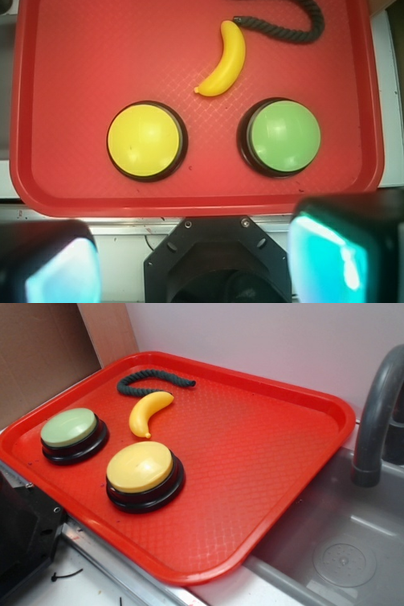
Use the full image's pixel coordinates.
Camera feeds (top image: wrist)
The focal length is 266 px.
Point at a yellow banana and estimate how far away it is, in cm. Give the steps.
Position in the image: (225, 59)
Endpoints: (210, 96), (239, 28)
Span in the image = sqrt((239 - 210)^2 + (96 - 28)^2) = 74 px
Physical span: about 8.3 cm
Depth = focal length * physical span / span in the image = 266 * 8.3 / 74 = 29.8 cm
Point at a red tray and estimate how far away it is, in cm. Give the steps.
Position in the image: (72, 50)
Endpoints: (12, 87), (376, 82)
Span in the image = sqrt((376 - 12)^2 + (87 - 82)^2) = 364 px
Physical span: about 41.6 cm
Depth = focal length * physical span / span in the image = 266 * 41.6 / 364 = 30.4 cm
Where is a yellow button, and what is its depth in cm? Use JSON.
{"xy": [146, 140], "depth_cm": 27.0}
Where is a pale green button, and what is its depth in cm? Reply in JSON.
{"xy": [282, 136], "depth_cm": 27.0}
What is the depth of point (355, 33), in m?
0.310
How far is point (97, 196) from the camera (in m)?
0.294
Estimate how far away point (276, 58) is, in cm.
31.0
